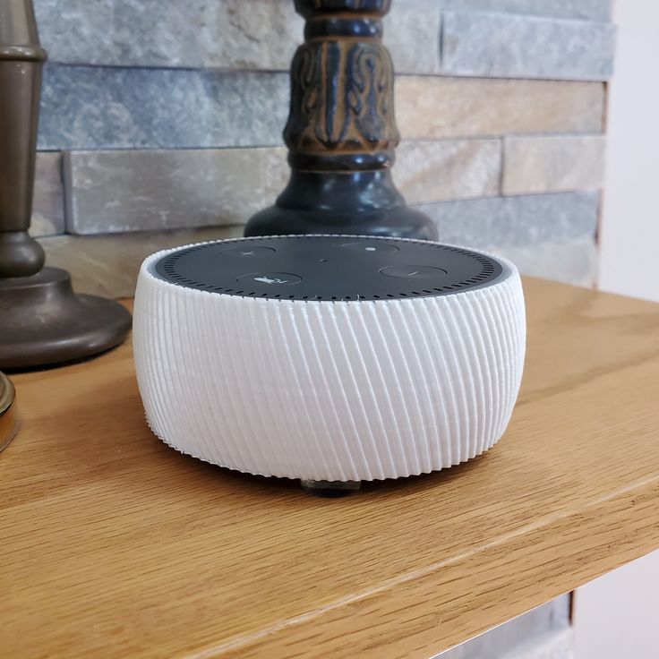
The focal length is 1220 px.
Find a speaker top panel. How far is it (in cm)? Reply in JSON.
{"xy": [329, 268], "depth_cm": 29.9}
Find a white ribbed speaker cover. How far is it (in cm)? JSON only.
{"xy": [329, 377], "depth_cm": 25.9}
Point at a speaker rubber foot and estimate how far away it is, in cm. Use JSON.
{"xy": [330, 488], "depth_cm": 27.2}
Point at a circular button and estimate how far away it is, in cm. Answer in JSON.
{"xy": [414, 271], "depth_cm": 29.5}
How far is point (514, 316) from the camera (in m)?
0.28
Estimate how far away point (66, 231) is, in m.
0.42
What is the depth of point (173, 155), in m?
0.44
